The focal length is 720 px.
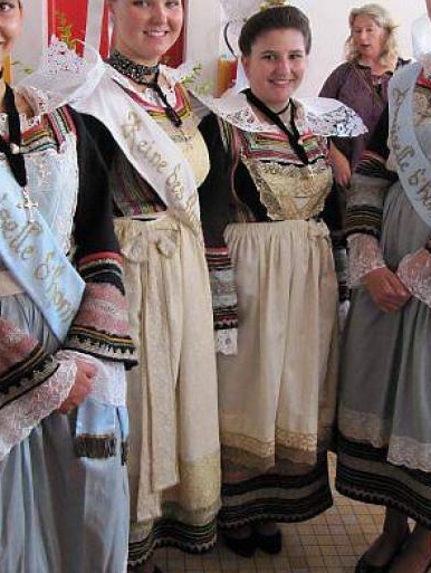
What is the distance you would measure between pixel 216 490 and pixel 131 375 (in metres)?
0.37

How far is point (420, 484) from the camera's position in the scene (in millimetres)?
1702

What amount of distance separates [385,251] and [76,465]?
0.89 meters

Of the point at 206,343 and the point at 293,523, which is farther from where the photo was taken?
the point at 293,523

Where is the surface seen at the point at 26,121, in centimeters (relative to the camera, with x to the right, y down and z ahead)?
(-30, -26, 111)

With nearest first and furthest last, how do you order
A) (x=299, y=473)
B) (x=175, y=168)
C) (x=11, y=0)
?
(x=11, y=0) → (x=175, y=168) → (x=299, y=473)

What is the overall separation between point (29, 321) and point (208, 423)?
2.14ft

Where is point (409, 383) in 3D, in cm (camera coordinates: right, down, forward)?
(44, 22, 165)

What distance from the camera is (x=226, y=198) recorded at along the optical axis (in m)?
1.65

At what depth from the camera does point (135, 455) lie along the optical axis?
1.58 meters

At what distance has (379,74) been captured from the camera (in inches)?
124

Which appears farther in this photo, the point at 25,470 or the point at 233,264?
the point at 233,264

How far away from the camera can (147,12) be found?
1478 mm

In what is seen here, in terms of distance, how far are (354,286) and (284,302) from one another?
0.17 metres

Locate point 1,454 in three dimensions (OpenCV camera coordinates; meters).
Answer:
(-0.30, 0.23, 1.02)

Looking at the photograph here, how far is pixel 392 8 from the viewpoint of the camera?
4.51 meters

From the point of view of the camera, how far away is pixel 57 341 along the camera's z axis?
3.69ft

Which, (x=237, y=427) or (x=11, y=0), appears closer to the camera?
(x=11, y=0)

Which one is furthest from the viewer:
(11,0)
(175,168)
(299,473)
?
(299,473)

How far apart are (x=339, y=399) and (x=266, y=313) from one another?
1.03 ft

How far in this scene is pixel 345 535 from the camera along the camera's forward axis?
2054 millimetres

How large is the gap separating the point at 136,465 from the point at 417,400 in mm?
636

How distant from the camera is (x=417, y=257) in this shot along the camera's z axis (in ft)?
5.09
